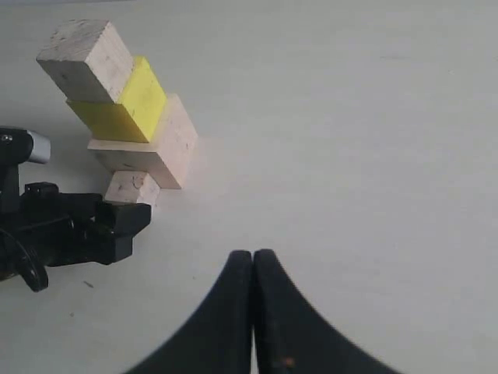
Q: If the photo were flipped upside down, which of the yellow cube at <130, 120> or the small cube at <87, 58> would end up nearer the bottom edge?
A: The small cube.
Q: Tearing strips off a print of this image starting at its bottom, which of the small cube at <87, 58> or the yellow cube at <130, 120> is torn away first?
A: The yellow cube.
